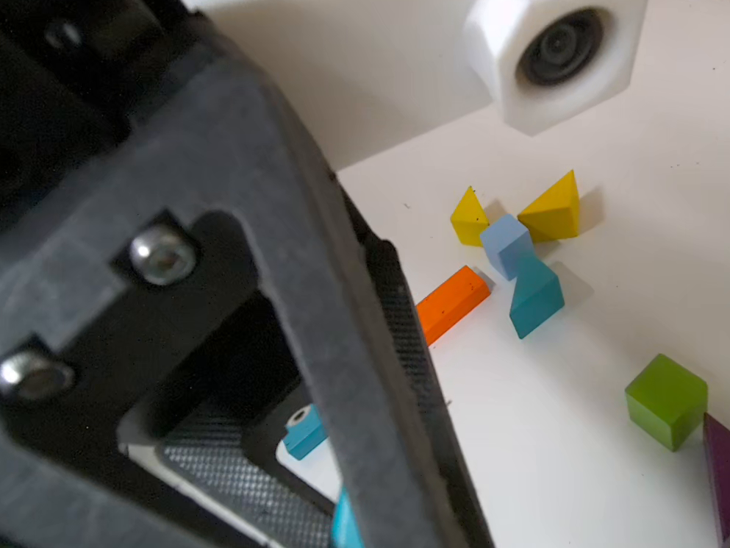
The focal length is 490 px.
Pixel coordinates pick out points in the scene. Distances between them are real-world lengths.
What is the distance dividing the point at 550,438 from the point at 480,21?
0.241 metres

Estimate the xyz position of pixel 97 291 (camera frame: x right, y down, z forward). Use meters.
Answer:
(-0.034, 0.003, 0.071)

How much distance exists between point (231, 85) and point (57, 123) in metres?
0.022

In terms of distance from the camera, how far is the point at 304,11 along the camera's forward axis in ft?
0.302

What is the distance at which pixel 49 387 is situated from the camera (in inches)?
2.89

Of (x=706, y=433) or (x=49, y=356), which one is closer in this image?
(x=49, y=356)

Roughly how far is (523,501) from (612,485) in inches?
1.95

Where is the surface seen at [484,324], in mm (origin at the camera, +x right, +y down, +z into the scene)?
(91, 34, 354)

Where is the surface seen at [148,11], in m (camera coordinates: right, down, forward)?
(-0.028, -0.033, 0.078)

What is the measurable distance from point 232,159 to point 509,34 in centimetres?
5.5

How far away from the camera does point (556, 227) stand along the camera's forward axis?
1.202 feet

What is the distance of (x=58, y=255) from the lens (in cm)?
7.3

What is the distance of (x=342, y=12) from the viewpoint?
0.093 m

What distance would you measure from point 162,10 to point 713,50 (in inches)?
20.52

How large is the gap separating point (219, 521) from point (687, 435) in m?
0.253

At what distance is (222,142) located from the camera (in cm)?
7.2

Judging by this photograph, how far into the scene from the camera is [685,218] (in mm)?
324

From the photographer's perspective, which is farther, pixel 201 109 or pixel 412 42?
pixel 412 42

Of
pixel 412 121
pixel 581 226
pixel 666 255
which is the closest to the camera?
pixel 412 121

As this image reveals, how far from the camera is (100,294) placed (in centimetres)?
7.1

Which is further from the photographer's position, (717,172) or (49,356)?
(717,172)

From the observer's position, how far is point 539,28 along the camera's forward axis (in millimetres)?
91

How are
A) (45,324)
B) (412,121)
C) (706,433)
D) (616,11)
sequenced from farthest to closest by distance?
(706,433), (412,121), (616,11), (45,324)
